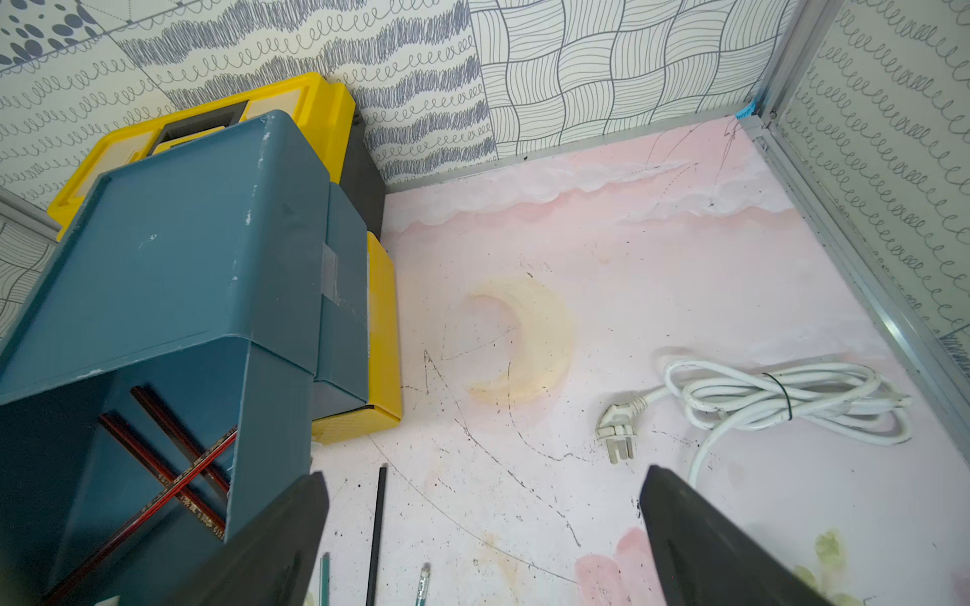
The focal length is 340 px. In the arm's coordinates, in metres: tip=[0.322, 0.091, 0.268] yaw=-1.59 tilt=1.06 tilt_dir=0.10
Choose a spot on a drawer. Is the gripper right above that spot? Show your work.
Drawer: pixel (131, 461)
Where the gripper would land: (542, 522)
Error right in the picture ~ -0.276 m
Error up in the picture ~ 0.030 m
Picture right, in the arm's axes = (cos(yaw), sin(yaw)) = (cos(-1.59), sin(-1.59)) = (-0.019, -1.000)
Picture up, in the arm's axes = (-sin(yaw), cos(yaw)) = (1.000, -0.019)
Move = error right * picture right + error up * picture up = -0.276 * (-0.019, -1.000) + 0.030 * (1.000, -0.019) = (0.035, 0.275) m
Goal = tip + move = (0.322, 0.091) + (0.035, 0.275) = (0.357, 0.366) m
Distance to move = sqrt(0.035**2 + 0.275**2) = 0.277 m
Lined up (within 0.02 m)? 0.277 >= 0.02, so no
